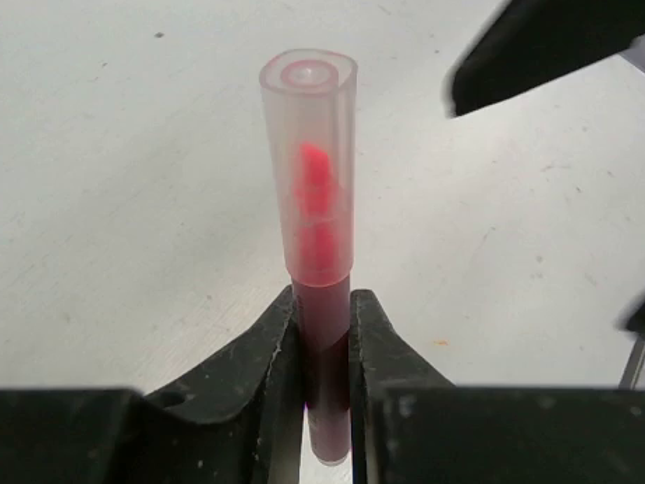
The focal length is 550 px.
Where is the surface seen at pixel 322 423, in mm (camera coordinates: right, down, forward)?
(0, 42, 128)

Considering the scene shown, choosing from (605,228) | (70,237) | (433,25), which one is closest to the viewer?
(70,237)

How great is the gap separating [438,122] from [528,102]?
115 mm

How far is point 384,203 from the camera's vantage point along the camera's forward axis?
451 mm

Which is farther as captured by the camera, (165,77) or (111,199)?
(165,77)

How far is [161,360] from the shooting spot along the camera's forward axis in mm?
354

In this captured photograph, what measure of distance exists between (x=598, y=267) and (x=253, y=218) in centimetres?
30.7

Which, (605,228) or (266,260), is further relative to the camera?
(605,228)

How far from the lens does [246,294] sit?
1.271 feet

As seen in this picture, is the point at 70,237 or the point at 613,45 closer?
the point at 613,45

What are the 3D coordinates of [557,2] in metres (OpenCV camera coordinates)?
(0.053, -0.054, 0.120)

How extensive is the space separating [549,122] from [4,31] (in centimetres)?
49.0

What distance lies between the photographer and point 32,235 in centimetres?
36.8

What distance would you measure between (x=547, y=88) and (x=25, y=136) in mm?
488

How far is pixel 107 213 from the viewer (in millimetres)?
388

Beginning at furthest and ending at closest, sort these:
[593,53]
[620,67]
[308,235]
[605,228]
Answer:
1. [620,67]
2. [605,228]
3. [593,53]
4. [308,235]

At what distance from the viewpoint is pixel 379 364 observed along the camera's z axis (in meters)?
0.091

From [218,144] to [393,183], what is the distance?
14.6 centimetres

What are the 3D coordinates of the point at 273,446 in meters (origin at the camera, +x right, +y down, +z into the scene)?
(-0.007, 0.031, 0.082)

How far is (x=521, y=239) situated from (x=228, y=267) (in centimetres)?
25.2

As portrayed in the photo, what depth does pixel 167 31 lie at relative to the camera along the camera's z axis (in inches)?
18.57

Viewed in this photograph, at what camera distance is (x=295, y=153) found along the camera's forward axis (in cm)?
7.8

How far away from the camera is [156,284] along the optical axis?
0.375 m
